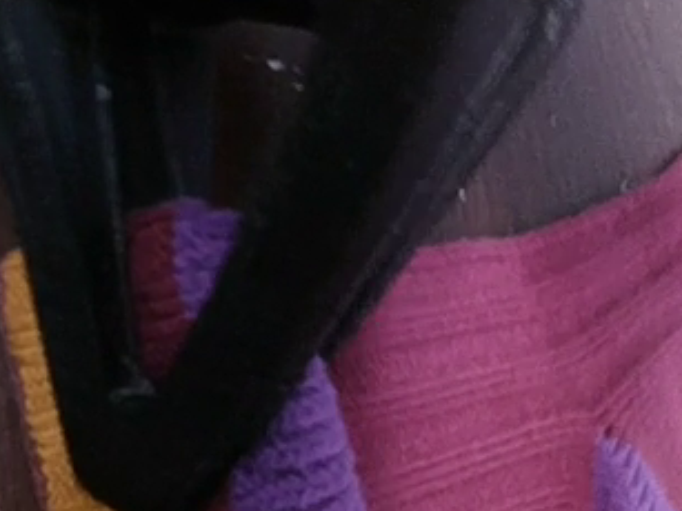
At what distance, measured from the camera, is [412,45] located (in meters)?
0.06

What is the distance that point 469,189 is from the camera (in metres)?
0.15

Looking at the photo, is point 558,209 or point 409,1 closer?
point 409,1

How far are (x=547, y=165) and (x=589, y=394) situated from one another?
0.187 feet

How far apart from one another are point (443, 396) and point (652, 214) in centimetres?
8.1

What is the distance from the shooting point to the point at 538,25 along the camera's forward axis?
79 mm

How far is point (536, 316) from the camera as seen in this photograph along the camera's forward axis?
0.450 feet

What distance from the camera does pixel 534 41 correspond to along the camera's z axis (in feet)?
0.26

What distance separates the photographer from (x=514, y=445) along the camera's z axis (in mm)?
122

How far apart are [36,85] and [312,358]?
0.132 ft

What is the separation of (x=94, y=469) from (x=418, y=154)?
0.05m

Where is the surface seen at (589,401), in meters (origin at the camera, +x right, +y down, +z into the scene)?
(0.047, 0.027, 0.134)

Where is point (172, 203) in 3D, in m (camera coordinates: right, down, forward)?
(-0.019, -0.006, 0.085)

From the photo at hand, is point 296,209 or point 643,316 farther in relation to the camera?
point 643,316

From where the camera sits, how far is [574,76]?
18.7cm

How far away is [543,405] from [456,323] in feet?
0.07

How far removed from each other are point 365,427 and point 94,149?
57 millimetres

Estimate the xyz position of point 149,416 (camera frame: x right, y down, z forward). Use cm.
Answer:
(-2.0, 1.7, 7.8)

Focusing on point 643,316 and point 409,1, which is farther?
point 643,316

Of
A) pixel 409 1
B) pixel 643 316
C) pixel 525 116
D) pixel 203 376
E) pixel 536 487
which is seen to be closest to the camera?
pixel 409 1

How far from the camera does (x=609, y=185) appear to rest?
180 mm

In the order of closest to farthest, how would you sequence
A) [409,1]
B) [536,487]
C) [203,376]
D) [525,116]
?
[409,1], [203,376], [536,487], [525,116]

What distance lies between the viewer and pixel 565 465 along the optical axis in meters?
0.13
